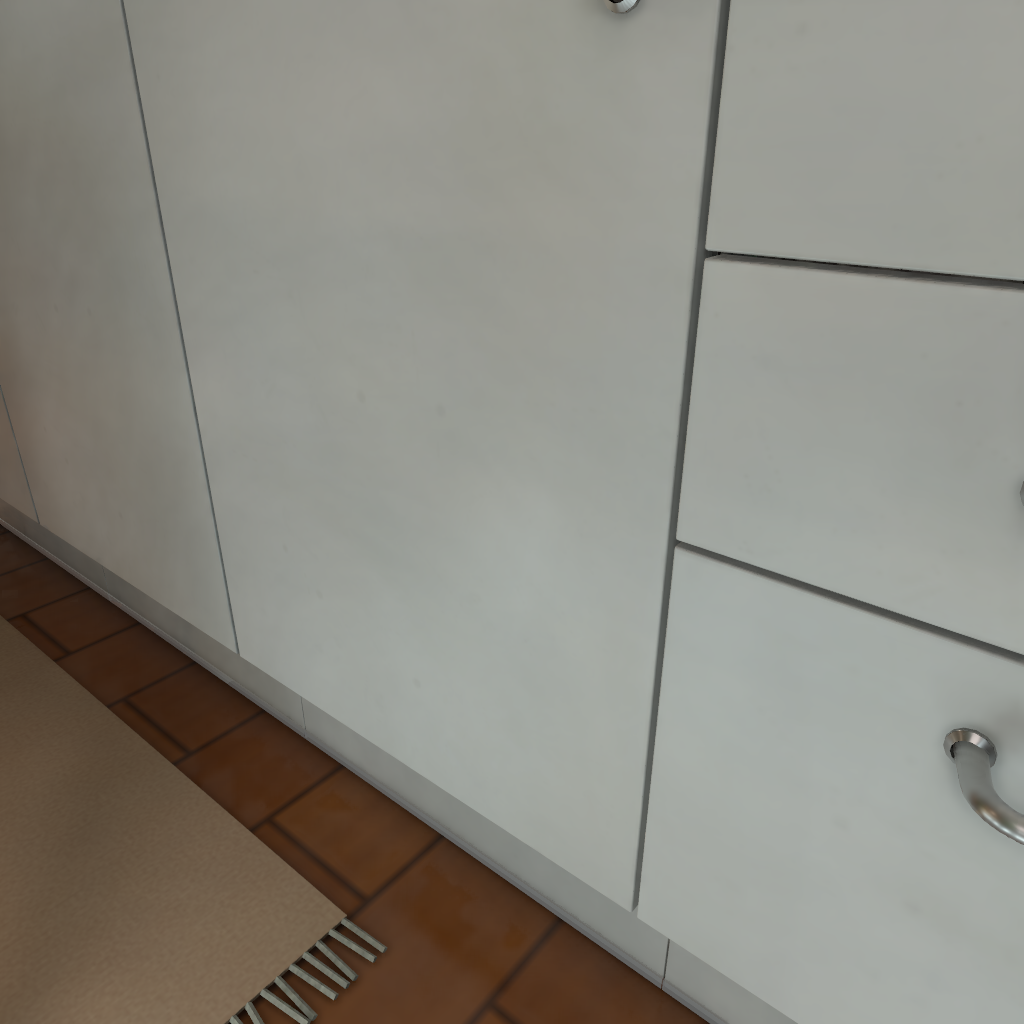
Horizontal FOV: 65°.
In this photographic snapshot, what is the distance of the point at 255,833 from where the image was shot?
0.80 meters

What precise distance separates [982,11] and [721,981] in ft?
2.06

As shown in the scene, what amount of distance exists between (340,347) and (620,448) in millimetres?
226

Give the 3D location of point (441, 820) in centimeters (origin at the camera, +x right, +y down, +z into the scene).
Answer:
(-7.0, 30.7, 79.1)

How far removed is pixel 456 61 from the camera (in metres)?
0.40

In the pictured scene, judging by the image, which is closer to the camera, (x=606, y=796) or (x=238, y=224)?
(x=606, y=796)

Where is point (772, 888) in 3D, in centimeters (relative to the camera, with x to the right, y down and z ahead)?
(14.9, 21.5, 45.5)

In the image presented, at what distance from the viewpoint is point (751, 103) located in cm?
32.1

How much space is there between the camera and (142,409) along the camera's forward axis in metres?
0.76

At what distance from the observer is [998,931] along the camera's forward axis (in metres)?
0.37

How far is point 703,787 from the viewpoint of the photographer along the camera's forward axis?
0.46m

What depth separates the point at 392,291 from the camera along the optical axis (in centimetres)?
48.9

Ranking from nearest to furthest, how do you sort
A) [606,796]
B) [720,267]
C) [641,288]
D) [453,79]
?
[720,267], [641,288], [453,79], [606,796]

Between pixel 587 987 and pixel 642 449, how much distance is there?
0.49 meters

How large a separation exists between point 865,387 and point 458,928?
0.59 metres

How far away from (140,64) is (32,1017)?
28.92 inches

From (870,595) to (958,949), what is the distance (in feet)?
0.62

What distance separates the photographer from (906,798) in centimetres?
38.1

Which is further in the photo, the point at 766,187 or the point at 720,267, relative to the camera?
the point at 720,267

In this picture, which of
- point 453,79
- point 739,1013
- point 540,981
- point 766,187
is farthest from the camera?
point 540,981

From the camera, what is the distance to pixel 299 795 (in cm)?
84.3

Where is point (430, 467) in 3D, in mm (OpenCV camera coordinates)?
(-54, -29, 522)

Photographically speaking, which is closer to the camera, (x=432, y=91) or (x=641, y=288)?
(x=641, y=288)
